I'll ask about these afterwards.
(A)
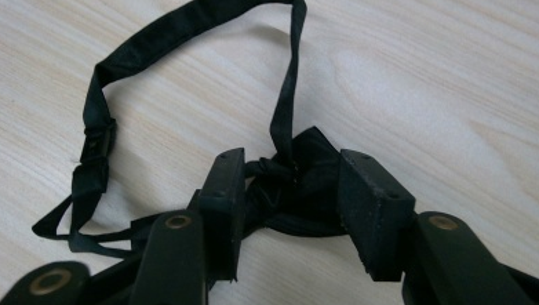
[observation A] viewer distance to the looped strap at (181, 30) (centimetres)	14.2
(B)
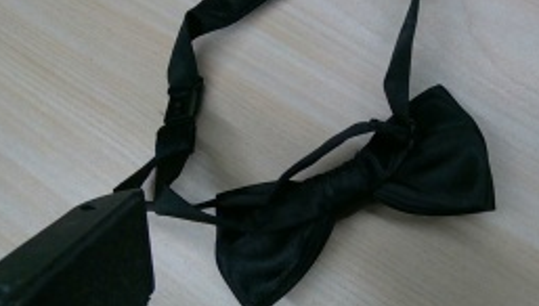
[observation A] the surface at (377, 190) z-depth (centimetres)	7.2
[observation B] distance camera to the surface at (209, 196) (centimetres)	18.2
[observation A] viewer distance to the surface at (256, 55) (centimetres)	14.2
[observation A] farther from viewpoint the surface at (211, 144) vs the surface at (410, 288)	surface at (211, 144)
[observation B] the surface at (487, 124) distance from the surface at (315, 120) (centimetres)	6.3
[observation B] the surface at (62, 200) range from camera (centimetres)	20.1
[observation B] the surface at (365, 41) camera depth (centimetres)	17.4
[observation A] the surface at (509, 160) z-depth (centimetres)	13.1
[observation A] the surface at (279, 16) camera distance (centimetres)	14.4
